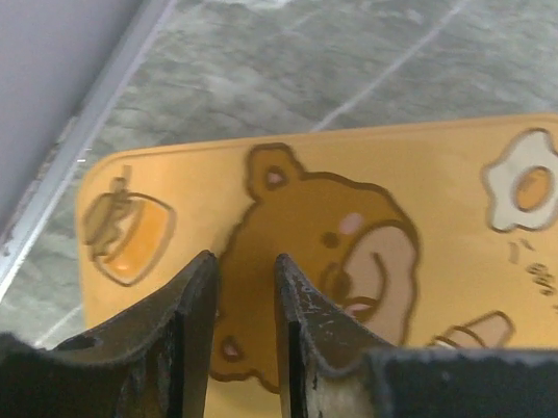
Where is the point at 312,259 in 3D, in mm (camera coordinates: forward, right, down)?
(152, 11, 17)

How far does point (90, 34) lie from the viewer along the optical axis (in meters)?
0.203

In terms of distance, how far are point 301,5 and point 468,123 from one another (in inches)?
4.14

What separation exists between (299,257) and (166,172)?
5.4 centimetres

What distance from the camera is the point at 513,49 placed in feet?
0.740

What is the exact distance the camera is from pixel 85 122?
21.8cm

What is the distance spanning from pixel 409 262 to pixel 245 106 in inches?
4.26

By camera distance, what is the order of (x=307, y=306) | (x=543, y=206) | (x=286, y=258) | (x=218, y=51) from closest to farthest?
1. (x=307, y=306)
2. (x=286, y=258)
3. (x=543, y=206)
4. (x=218, y=51)

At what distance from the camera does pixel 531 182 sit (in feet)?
0.506

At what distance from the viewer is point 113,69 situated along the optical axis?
0.213m

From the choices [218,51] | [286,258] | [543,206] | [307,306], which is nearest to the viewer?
[307,306]

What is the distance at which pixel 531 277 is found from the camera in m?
0.155

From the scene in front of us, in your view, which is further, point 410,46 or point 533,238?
point 410,46

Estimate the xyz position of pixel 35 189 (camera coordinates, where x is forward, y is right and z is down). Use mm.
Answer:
(218, -121, -10)

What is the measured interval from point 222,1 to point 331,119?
76mm

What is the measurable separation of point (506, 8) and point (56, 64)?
216 mm

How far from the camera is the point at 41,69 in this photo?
0.184 m

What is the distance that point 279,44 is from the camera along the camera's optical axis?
0.214 meters

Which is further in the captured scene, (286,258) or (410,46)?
(410,46)

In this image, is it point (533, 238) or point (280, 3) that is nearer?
point (533, 238)

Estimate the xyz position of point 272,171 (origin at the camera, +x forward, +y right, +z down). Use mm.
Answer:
(152, -2, -13)

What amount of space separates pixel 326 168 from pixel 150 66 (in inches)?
4.30

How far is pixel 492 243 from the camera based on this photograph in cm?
15.3
